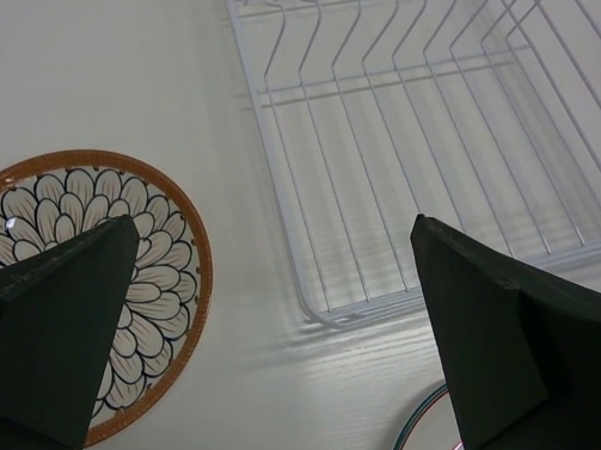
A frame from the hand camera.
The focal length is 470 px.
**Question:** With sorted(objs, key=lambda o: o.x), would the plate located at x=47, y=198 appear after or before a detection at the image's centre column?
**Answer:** before

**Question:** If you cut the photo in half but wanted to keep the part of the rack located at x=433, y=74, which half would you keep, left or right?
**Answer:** right

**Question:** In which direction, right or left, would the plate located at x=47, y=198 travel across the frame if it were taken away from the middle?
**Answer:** left

